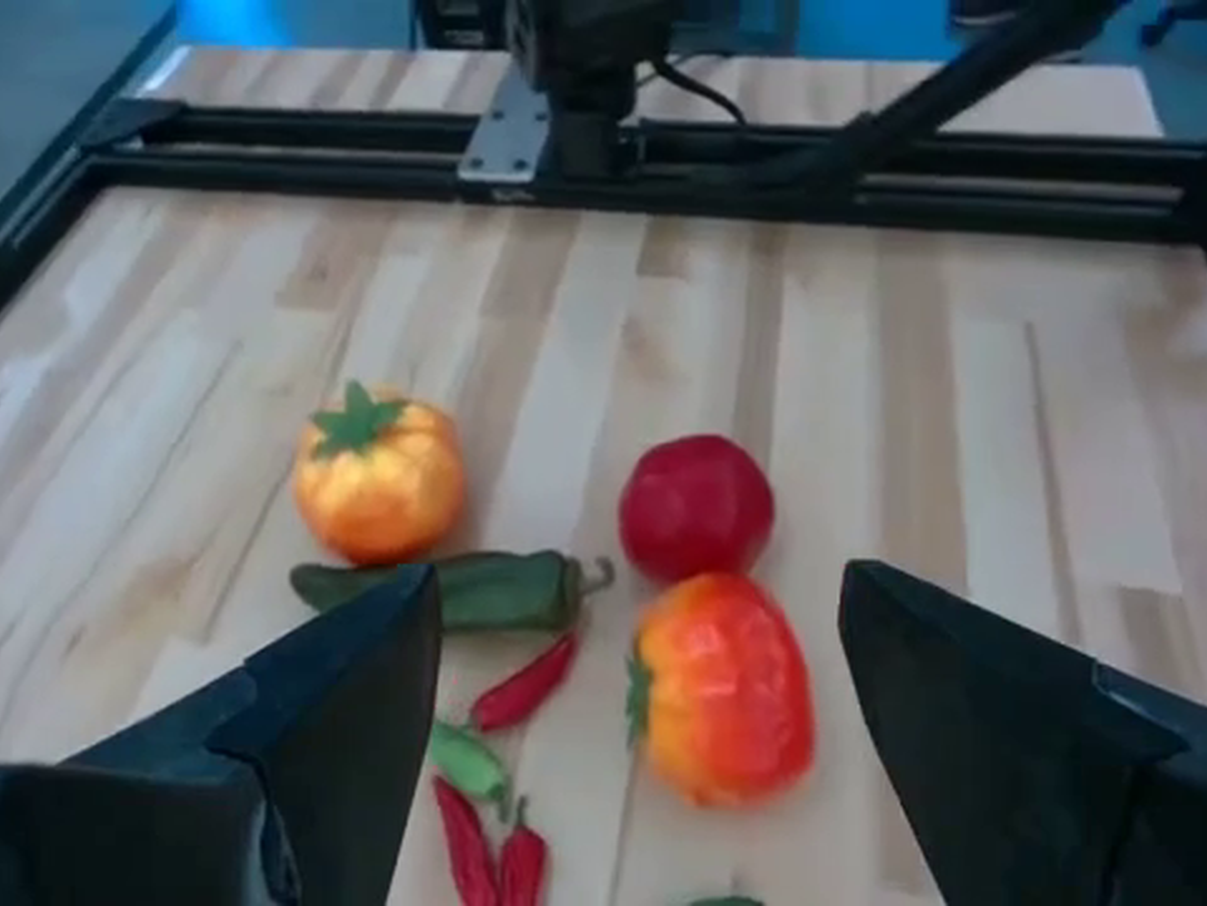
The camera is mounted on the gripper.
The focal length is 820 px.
The real width of the orange pepper located at 378,474 is roughly eight centimetres.
The orange-red pepper located at 722,685 appears at a camera distance of twenty-seven centimetres.
From where the picture was taken, the red tomato is about thirty-three centimetres away.
